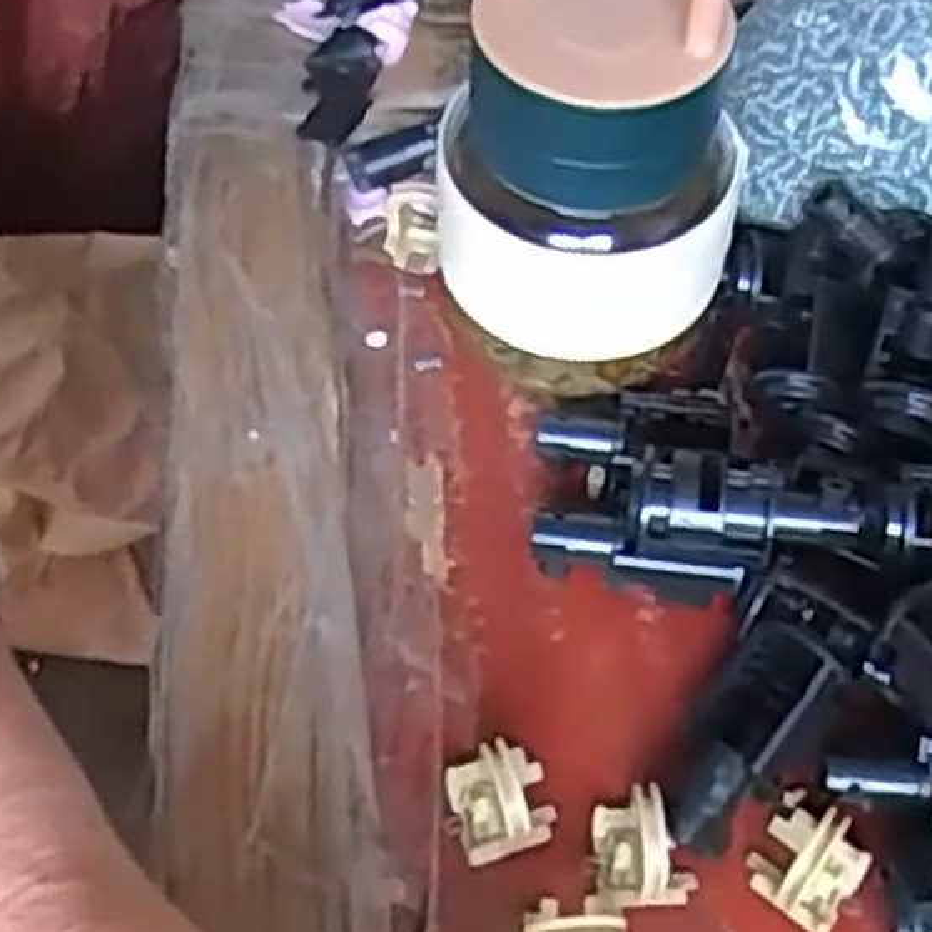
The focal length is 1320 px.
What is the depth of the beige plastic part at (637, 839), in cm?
28.3
